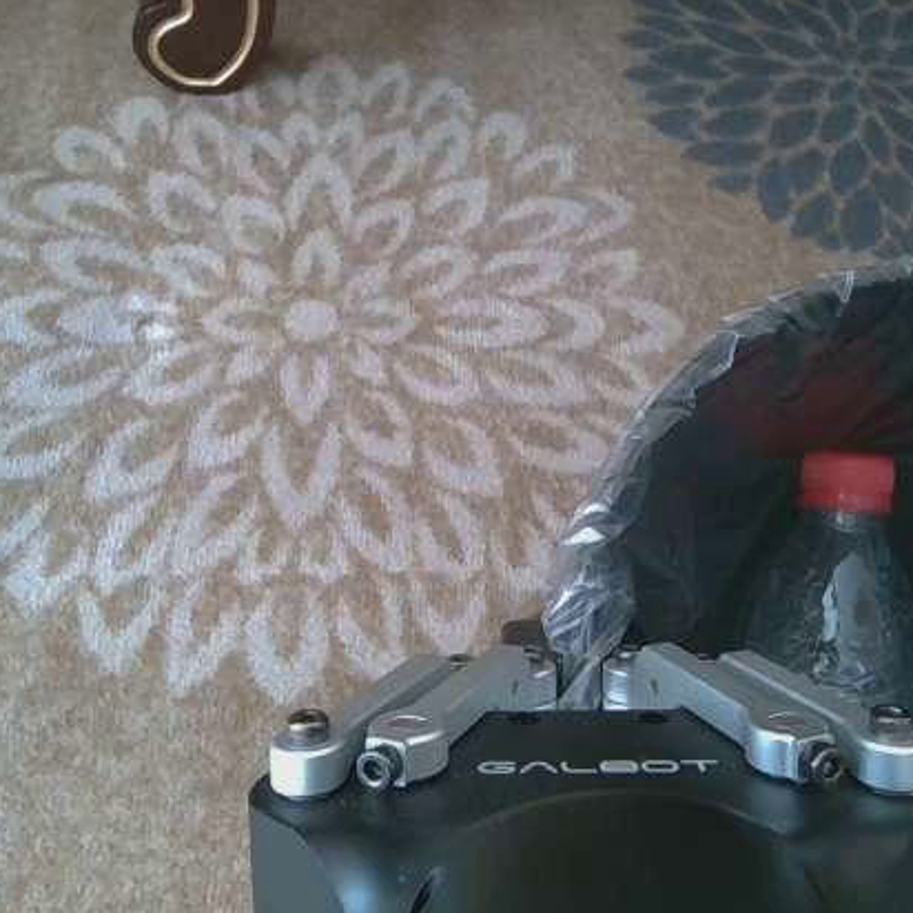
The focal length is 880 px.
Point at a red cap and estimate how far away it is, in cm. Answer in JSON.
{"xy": [838, 479], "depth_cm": 24.2}
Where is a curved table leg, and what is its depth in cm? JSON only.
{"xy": [202, 29], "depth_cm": 55.5}
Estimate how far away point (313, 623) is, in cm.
44.6
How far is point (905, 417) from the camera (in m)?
0.242
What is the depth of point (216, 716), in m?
0.420
